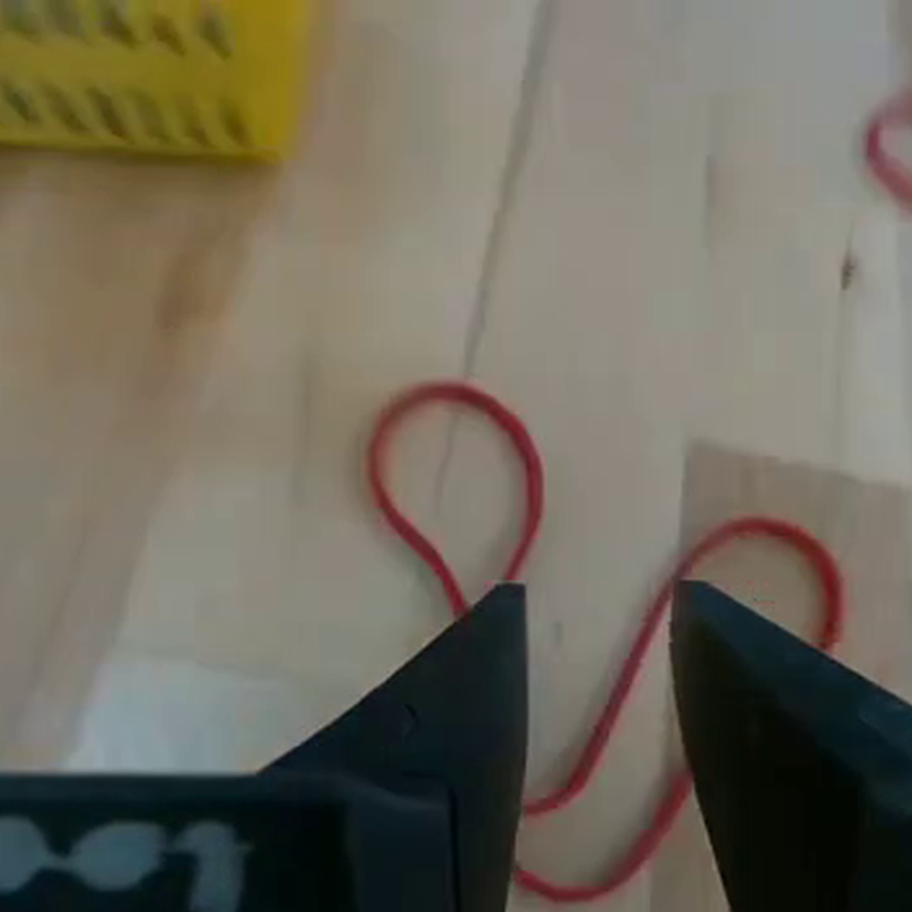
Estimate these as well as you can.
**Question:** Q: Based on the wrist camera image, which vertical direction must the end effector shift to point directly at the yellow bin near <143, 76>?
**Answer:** Up

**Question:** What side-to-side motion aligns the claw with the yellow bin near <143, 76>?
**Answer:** Left by 0.074 metres

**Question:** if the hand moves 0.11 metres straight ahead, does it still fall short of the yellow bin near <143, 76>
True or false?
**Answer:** False

